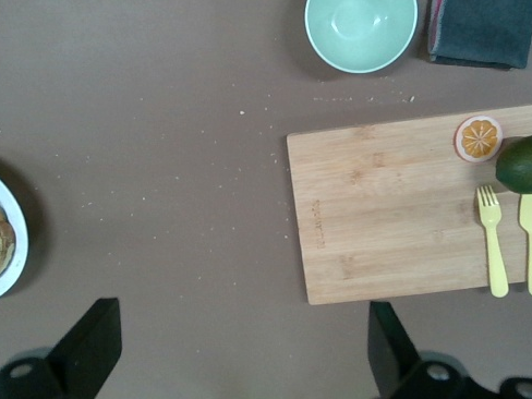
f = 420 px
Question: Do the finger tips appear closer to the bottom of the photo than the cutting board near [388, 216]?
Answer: Yes.

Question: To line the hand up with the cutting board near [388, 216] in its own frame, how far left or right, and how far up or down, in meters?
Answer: 0.158 m to the right; 0.059 m down.

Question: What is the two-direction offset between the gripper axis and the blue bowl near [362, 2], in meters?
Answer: 0.113 m to the right; 0.199 m up.

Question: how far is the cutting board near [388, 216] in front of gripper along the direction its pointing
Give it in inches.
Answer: 14.6 in.

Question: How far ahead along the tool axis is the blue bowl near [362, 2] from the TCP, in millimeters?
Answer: 343 mm.

